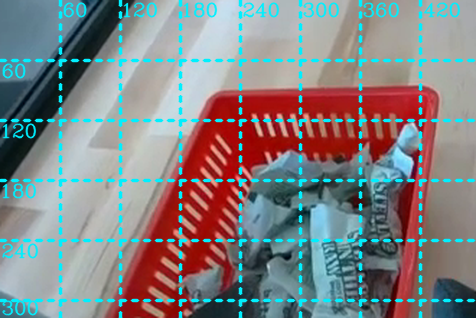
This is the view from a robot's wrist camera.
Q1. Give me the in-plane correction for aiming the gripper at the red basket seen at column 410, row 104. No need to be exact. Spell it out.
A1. Right thirty-six millimetres; up thirty-two millimetres.

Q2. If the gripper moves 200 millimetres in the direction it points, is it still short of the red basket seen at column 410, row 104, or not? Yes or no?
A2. No.

